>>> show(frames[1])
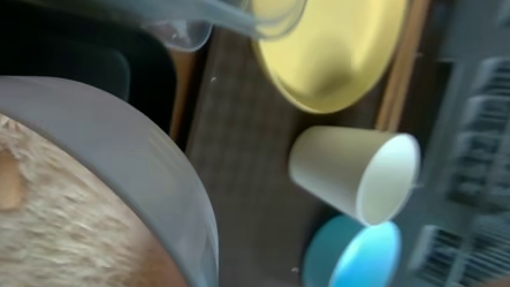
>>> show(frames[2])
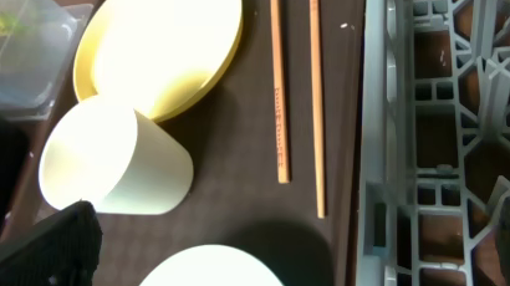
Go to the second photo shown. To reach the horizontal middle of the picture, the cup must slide right.
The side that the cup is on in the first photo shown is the right.
